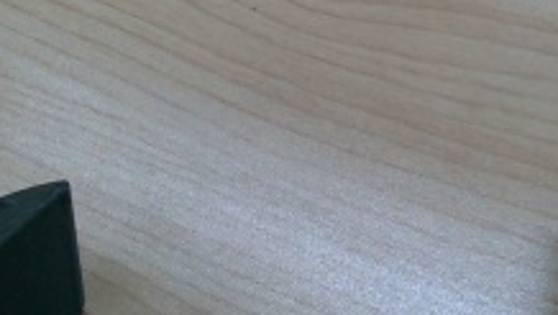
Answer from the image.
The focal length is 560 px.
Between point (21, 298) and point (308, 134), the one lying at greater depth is point (308, 134).
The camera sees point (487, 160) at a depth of 110 mm.
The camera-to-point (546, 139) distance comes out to 112 mm.
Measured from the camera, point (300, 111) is 116 mm away.
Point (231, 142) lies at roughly 113 mm from the camera.
